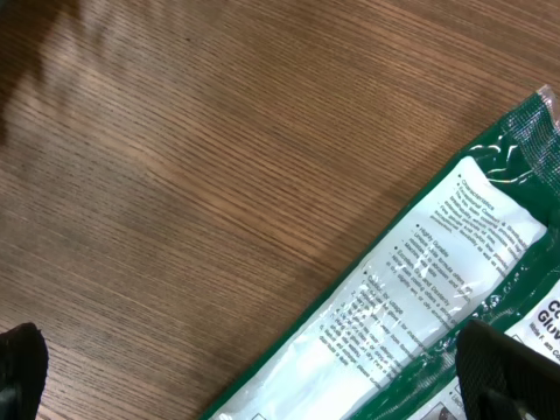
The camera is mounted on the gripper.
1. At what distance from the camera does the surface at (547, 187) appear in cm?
19.1 cm.
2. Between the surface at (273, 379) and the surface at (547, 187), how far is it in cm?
16.2 cm.
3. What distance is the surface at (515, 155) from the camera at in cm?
19.1 cm.
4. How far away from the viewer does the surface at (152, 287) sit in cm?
18.5 cm.
